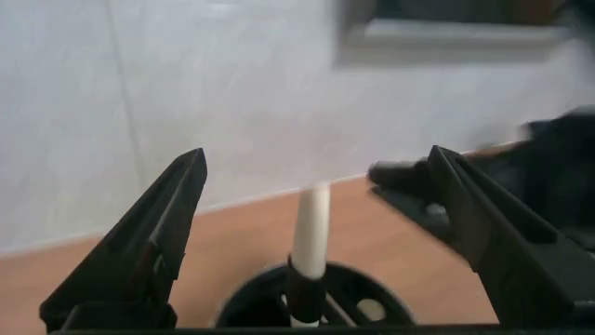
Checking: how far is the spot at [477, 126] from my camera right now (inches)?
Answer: Around 42.4 in.
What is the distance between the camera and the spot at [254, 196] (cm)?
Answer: About 74.4 cm.
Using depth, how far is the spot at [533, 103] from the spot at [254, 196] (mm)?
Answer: Looks like 1116 mm.
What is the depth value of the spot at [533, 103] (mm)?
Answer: Somewhere near 1127 mm.
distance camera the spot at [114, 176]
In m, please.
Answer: It's about 0.573 m away.
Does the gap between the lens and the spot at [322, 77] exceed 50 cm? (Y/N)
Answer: Y
